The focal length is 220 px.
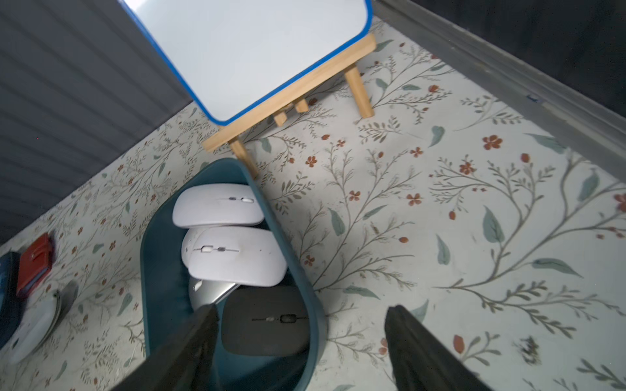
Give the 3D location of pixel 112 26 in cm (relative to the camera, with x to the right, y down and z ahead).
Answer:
(-33.8, -27.2, 38.6)

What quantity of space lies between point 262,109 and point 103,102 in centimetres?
43.8

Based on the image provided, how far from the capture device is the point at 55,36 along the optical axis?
1.219 feet

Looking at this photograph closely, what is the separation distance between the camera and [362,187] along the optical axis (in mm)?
262

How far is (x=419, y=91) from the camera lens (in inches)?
11.20

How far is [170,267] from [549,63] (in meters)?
0.51

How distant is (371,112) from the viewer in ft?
0.95

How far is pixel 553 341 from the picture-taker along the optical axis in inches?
6.14

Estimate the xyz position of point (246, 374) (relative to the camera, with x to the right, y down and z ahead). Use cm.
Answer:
(-5.9, 17.7, 22.7)

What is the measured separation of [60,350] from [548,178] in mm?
683

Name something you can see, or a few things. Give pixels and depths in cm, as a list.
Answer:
- box (163, 257): 28.6 cm

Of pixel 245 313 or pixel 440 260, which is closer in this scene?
pixel 440 260

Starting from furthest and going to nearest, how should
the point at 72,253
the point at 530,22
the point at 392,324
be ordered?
1. the point at 72,253
2. the point at 530,22
3. the point at 392,324

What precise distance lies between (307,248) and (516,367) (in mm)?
189

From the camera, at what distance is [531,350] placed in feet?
0.52

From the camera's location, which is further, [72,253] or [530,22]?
[72,253]

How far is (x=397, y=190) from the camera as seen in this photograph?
24.4cm

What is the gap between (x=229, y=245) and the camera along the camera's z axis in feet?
0.81
